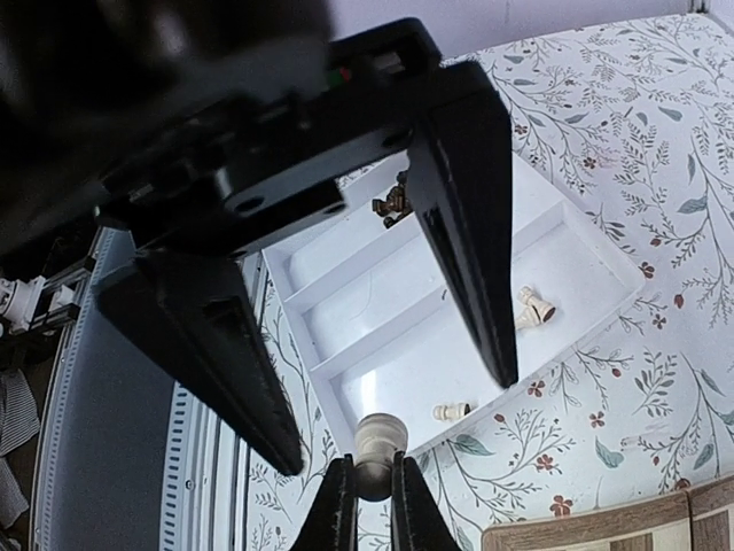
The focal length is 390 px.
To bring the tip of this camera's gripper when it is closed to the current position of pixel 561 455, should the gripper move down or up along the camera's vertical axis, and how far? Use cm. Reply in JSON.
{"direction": "down", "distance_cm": 8.0}

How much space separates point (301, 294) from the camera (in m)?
0.38

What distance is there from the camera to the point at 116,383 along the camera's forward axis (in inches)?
18.83

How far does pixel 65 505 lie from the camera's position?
0.42 meters

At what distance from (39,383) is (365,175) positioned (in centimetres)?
93.9

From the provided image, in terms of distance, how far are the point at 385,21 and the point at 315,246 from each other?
1.215 feet

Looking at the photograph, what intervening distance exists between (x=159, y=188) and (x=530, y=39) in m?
0.57

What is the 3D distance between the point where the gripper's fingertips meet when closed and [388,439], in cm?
1.0

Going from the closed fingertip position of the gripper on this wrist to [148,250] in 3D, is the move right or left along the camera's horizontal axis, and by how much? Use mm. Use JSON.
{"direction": "left", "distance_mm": 62}

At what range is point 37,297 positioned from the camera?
743 mm

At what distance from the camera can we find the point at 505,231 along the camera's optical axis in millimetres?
95

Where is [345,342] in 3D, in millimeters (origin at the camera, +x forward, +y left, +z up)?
(358, 21, -64)

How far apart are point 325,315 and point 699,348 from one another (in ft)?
1.11

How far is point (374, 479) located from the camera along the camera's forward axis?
80 millimetres

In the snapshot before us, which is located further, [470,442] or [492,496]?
[470,442]

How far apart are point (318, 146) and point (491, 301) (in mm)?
60

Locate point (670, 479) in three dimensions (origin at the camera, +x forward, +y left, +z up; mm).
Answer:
(193, -213, -146)

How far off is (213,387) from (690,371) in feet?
1.03

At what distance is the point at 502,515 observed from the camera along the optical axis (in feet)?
0.77

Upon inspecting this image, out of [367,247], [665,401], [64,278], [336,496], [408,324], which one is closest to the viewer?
[336,496]

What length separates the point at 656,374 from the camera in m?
0.23

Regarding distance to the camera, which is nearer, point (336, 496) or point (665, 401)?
point (336, 496)

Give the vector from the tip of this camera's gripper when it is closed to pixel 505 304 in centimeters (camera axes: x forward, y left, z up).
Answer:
(1.0, -3.6, 4.3)

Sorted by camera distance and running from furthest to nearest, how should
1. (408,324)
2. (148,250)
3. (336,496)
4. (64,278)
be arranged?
(64,278), (408,324), (148,250), (336,496)

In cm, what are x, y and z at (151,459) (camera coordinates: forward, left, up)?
(38.6, 26.2, -22.6)

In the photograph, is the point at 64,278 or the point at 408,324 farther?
the point at 64,278

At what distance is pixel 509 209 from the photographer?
0.09m
